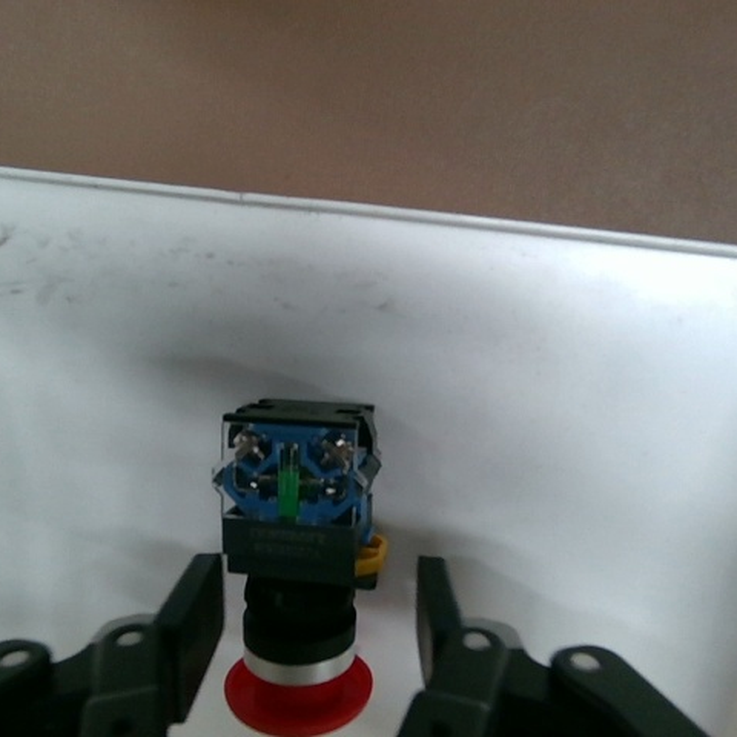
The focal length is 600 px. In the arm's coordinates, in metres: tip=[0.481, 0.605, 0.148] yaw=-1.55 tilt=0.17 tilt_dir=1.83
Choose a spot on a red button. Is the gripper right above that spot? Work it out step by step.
Red button: pixel (298, 532)
Spot straight below the gripper: (322, 587)
Error right in the picture ~ 0.001 m
Error up in the picture ~ 0.027 m
Picture right, in the arm's axes = (cos(yaw), sin(yaw)) = (cos(-1.55), sin(-1.55)) = (0.021, -1.000)
Picture up, in the arm's axes = (-sin(yaw), cos(yaw)) = (1.000, 0.021)
Move = error right * picture right + error up * picture up = 0.001 * (0.021, -1.000) + 0.027 * (1.000, 0.021) = (0.027, 0.000) m
Goal = tip + move = (0.481, 0.605) + (0.027, 0.000) = (0.508, 0.605) m
Distance to move = sqrt(0.027**2 + 0.000**2) = 0.027 m
Lined up (within 0.02 m)? 0.027 >= 0.02, so no
